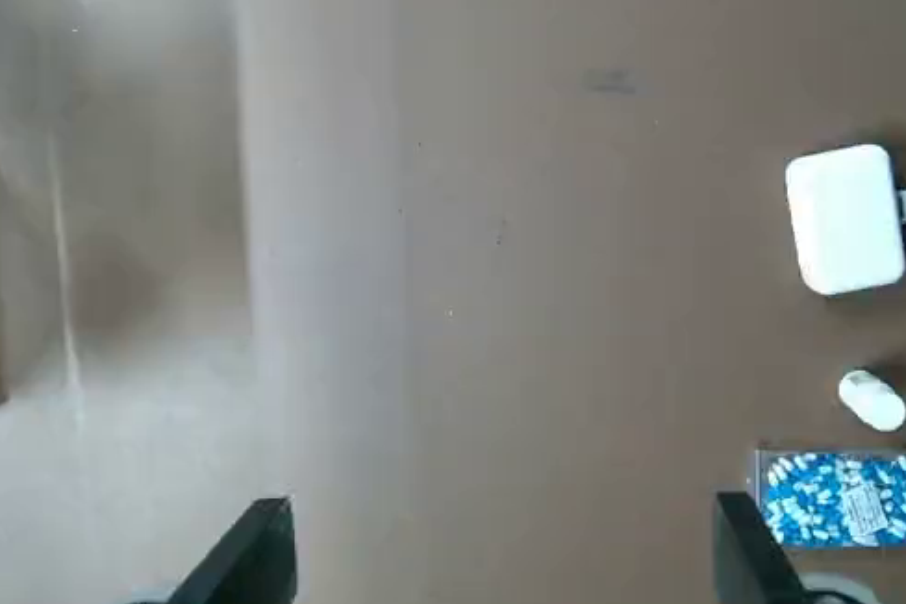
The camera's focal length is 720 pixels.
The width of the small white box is 79 millimetres.
